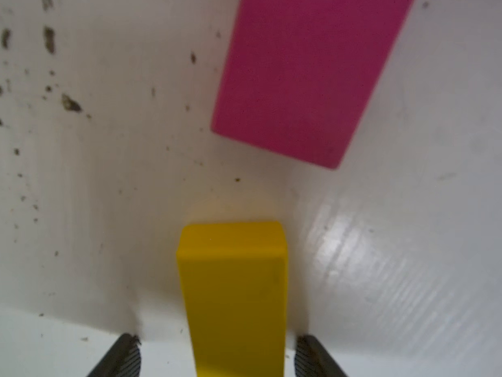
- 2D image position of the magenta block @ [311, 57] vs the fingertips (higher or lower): higher
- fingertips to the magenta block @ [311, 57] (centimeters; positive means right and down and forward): (+1.7, -8.7, -0.8)
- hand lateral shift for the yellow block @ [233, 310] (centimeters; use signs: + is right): +0.4
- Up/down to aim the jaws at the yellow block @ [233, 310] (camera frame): up
